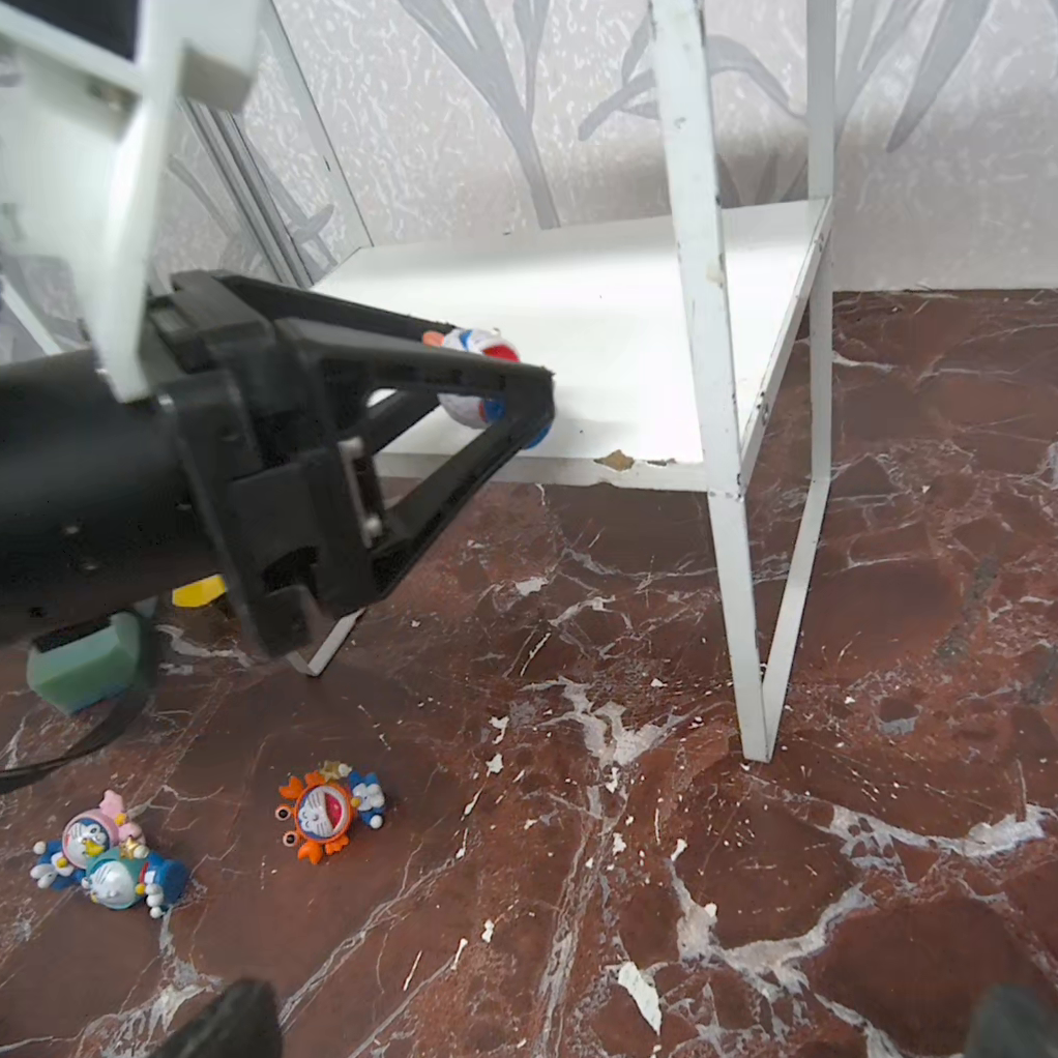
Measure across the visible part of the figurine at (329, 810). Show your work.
Actual size: about 3.7 cm
Edges: (310, 774), (347, 842)
Apparent size = sqrt((347 - 310)^2 + (842 - 774)^2) = 77 px
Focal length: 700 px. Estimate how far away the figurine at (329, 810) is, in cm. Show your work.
Distance = focal length * actual size / apparent size = 700 * 3.7 / 77 = 33.6 cm
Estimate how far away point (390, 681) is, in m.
0.426
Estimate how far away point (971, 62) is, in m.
0.507
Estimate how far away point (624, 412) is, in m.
0.253
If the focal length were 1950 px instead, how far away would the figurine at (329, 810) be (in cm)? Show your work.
Distance = focal length * actual size / apparent size = 1950 * 3.7 / 77 = 93.7 cm
